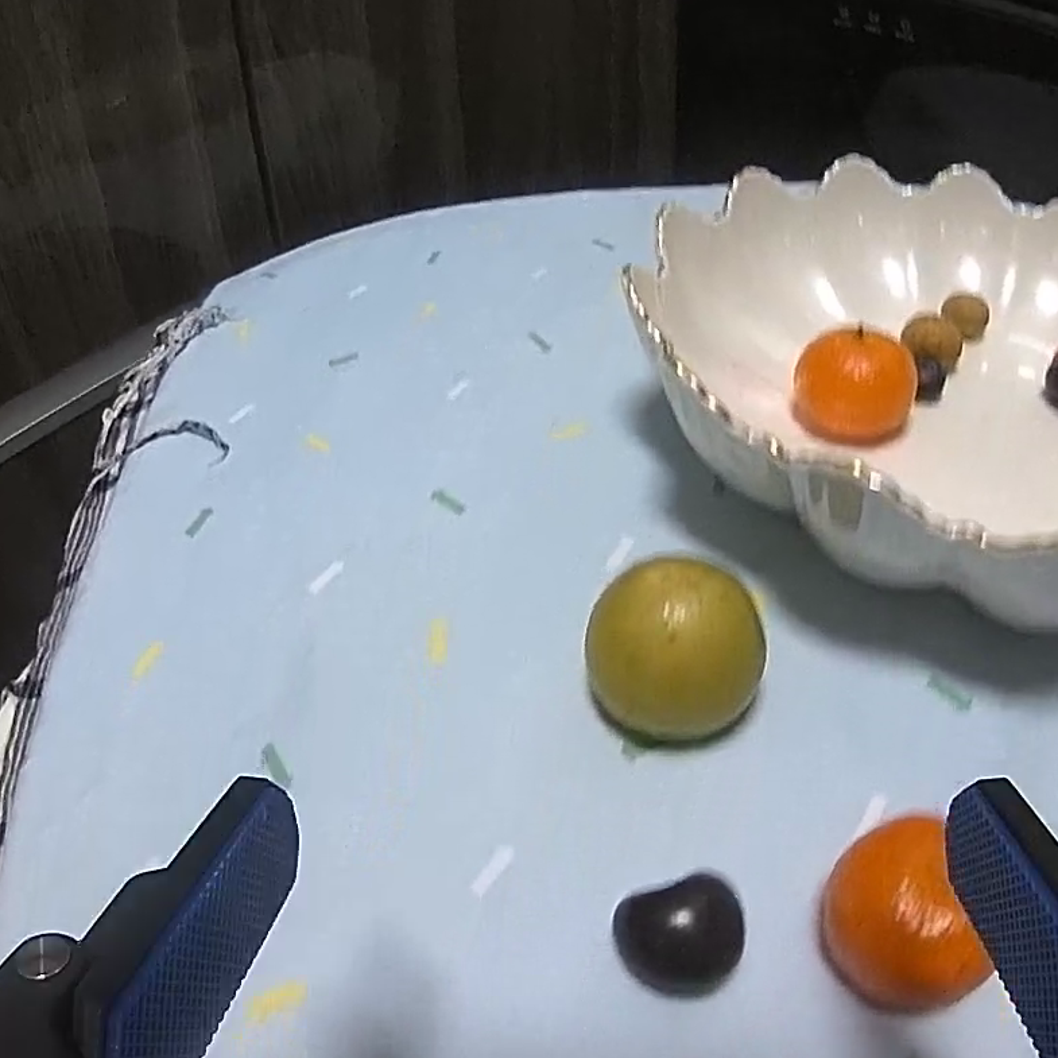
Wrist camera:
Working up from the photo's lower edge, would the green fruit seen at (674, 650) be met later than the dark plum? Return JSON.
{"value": "yes"}

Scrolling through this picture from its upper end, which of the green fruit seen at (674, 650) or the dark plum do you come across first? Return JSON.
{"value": "the green fruit"}

